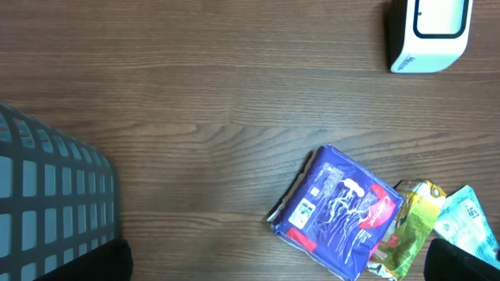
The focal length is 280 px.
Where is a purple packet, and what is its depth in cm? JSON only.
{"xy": [330, 219], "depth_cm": 33.6}
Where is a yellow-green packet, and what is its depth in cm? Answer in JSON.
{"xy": [411, 227], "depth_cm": 35.0}
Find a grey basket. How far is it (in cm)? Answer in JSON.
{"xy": [57, 177], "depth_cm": 23.1}
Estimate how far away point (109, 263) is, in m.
0.083
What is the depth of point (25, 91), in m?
0.393
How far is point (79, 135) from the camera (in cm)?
39.0
